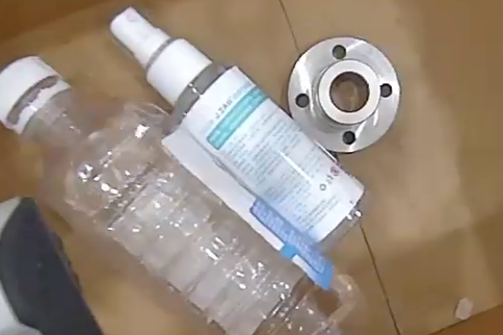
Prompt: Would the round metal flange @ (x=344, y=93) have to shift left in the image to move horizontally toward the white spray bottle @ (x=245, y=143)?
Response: Yes

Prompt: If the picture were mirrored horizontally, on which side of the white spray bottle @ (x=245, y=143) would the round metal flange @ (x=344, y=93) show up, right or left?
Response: Left

